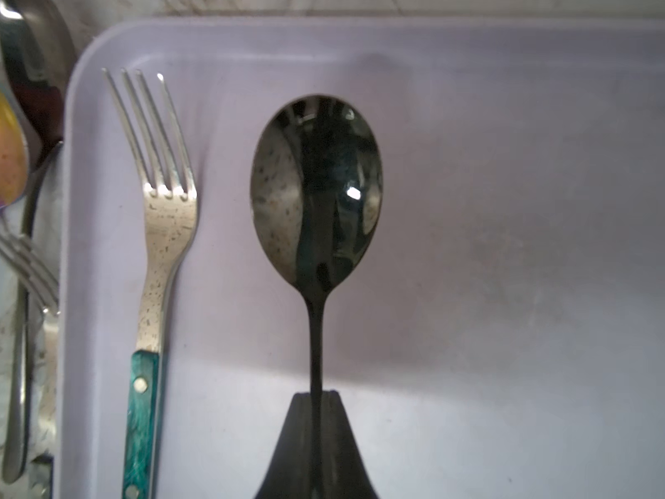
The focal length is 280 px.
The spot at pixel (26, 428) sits 0.13 m from the camera.
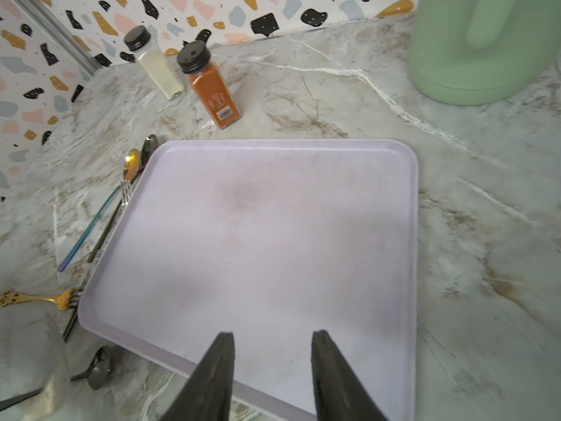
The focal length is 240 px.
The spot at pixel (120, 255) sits 0.32 m from the camera.
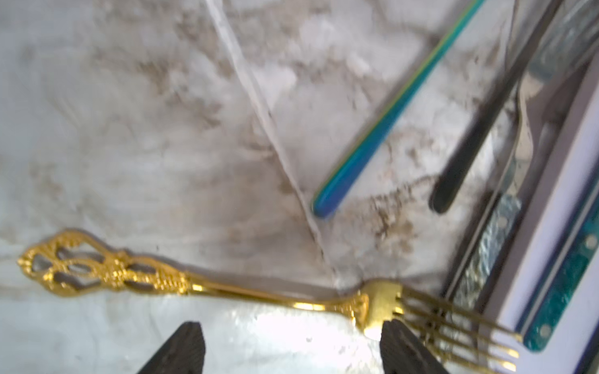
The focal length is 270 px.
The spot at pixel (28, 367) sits 0.11 m from the camera.
